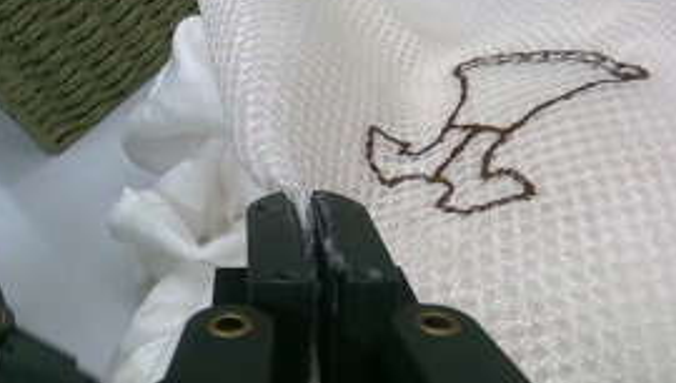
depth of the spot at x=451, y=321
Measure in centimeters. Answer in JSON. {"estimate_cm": 7.5}
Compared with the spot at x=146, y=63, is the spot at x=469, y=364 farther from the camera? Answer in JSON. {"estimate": false}
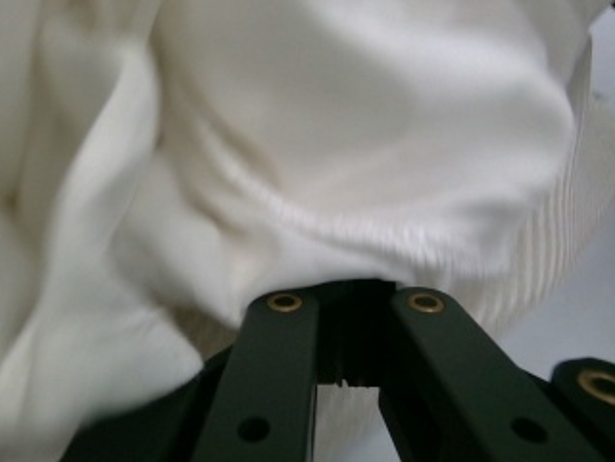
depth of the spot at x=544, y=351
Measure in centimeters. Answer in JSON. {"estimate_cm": 13.6}
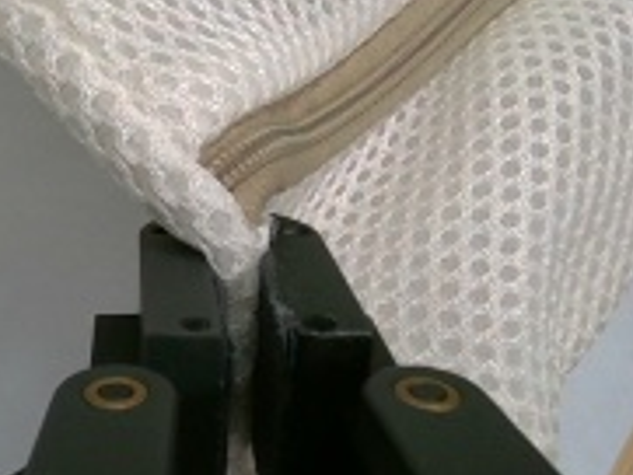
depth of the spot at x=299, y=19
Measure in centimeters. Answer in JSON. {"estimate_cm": 15.6}
